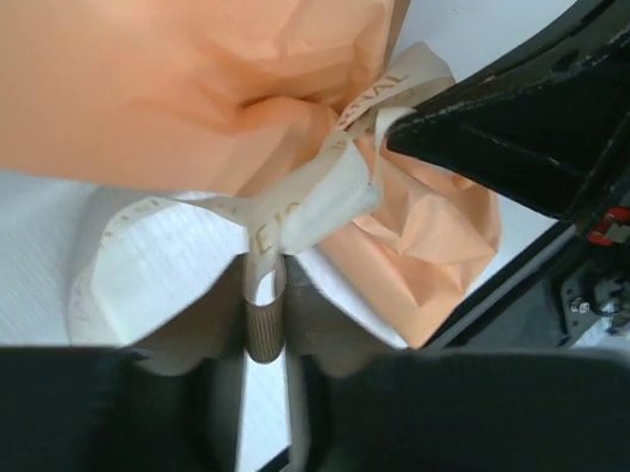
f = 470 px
In terms of the image's left and right, which way does the peach-orange paper cone at column 141, row 51 go to reach the cream fabric ribbon at column 334, row 189? -> right
If the camera-carrying gripper advances 1 cm, do the fingertips travel past the point even with the cream fabric ribbon at column 334, row 189? Answer yes or no. -> No
If someone slid the cream fabric ribbon at column 334, row 189 over to the peach-orange paper cone at column 141, row 51, would it travel up or down in the frame? -> up
